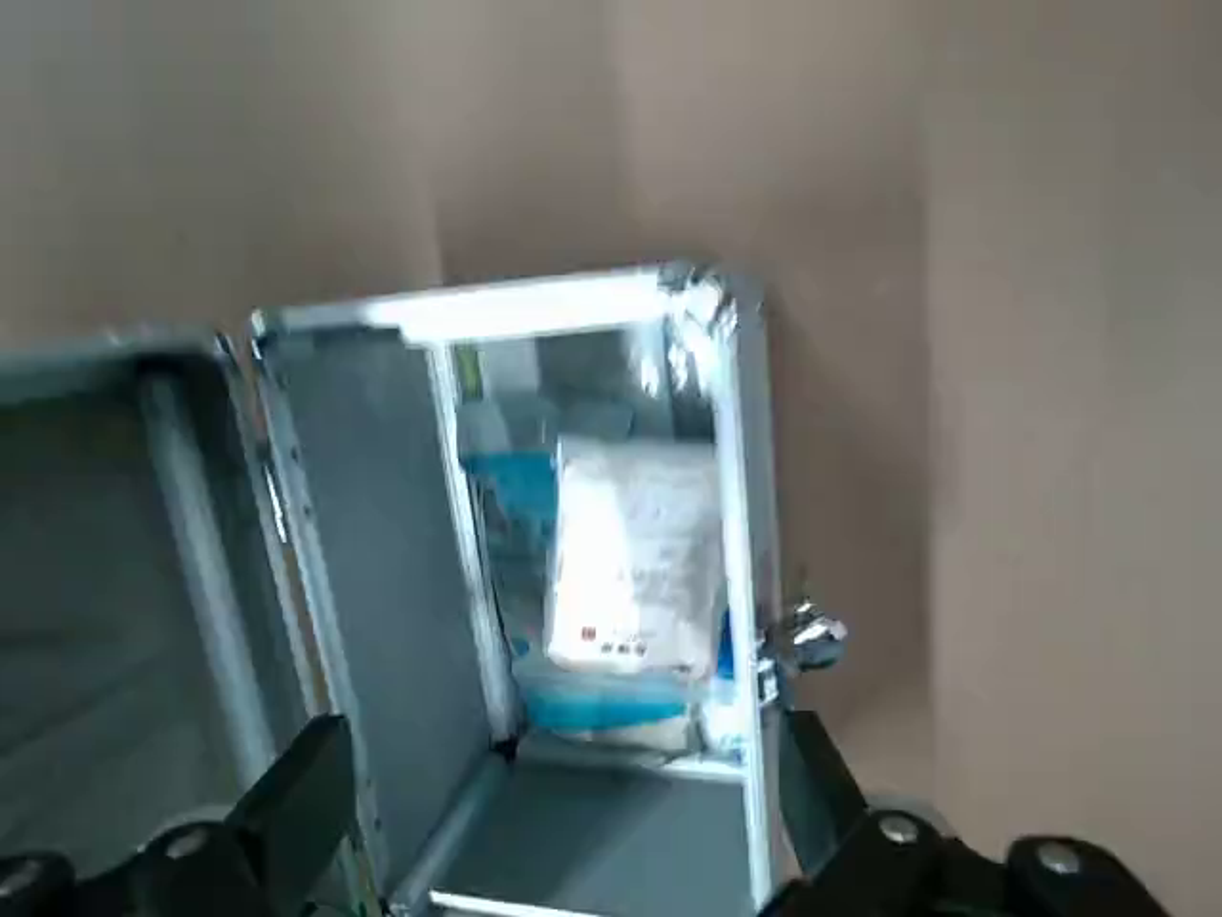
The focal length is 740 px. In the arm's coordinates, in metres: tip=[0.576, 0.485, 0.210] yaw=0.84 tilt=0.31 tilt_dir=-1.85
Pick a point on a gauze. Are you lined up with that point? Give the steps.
Gauze: pixel (634, 554)
Where the gripper would land: (694, 514)
Error right in the image ~ -0.022 m
Error up in the image ~ -0.017 m
Image right, in the arm's axes = (cos(yaw), sin(yaw)) = (cos(0.84), sin(0.84)) = (0.667, 0.745)
Image up, in the arm's axes = (-sin(yaw), cos(yaw)) = (-0.745, 0.667)
Move = error right * image right + error up * image up = -0.022 * (0.667, 0.745) + (-0.017) * (-0.745, 0.667) = (-0.002, -0.028) m
Goal = tip + move = (0.576, 0.485) + (-0.002, -0.028) = (0.574, 0.457) m
Length of the move = sqrt((-0.002)**2 + (-0.028)**2) = 0.028 m
Lined up (within 0.02 m)? 0.028 >= 0.02, so no
